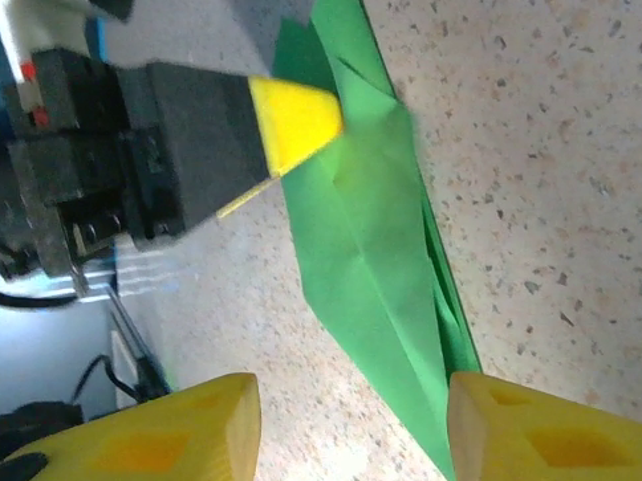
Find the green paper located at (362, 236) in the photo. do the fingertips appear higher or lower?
The fingertips are lower in the photo.

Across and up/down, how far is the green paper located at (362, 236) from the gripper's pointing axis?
It's 0.005 m right and 0.024 m down.

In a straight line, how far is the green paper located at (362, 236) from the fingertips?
Distance is 0.104 m.

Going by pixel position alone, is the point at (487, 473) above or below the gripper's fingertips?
In the picture, the point at (487, 473) is below the gripper's fingertips.

